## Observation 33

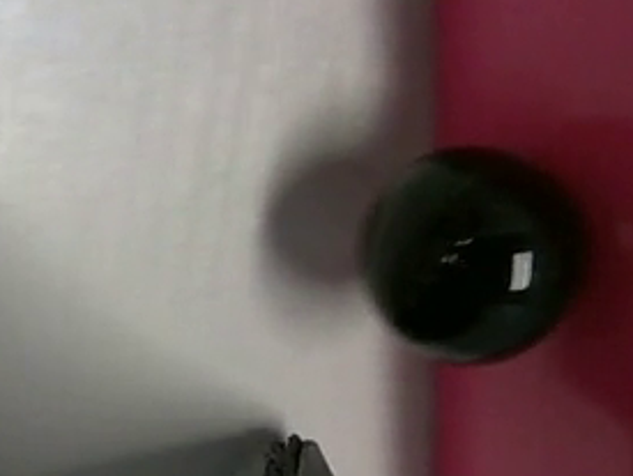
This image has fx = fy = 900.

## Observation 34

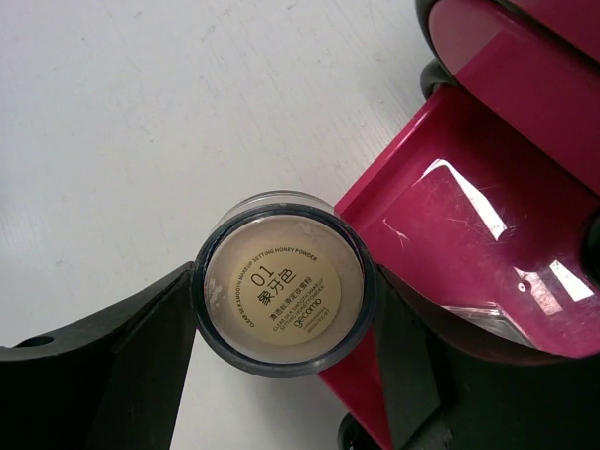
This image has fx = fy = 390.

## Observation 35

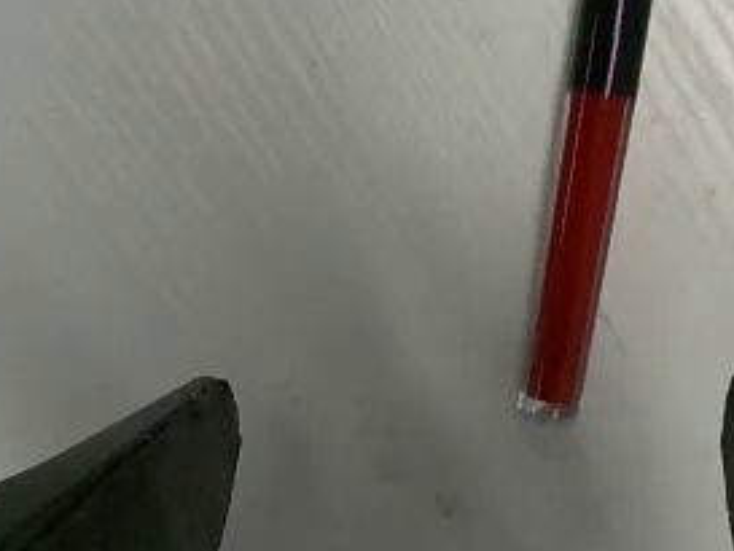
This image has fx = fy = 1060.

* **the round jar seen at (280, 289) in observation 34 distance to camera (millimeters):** 121
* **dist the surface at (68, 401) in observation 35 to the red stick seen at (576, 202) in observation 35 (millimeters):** 116
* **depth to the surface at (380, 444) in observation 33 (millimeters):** 161
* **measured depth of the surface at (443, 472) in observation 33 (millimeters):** 170
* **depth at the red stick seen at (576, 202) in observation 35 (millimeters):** 202
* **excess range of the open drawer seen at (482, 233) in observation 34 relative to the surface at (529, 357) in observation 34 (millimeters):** 124
